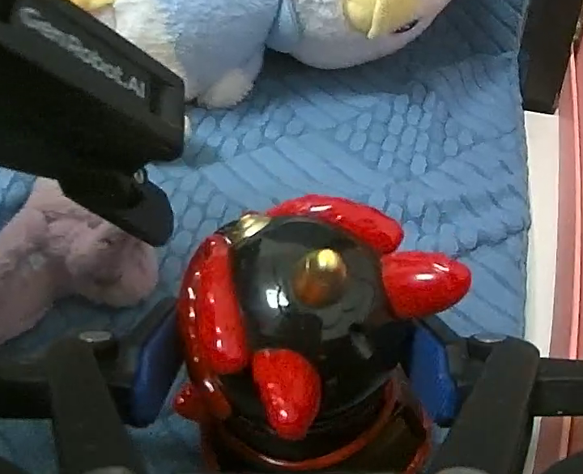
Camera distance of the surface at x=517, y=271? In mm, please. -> 230 mm, roughly.
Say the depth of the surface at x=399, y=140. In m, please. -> About 0.272 m from the camera.
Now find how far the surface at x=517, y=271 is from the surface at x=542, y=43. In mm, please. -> About 139 mm.
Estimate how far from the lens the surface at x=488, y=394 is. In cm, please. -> Estimated at 8.2 cm.
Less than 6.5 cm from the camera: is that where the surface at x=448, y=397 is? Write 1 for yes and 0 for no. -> 0
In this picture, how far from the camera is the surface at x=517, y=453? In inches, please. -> It's roughly 2.6 in from the lens.
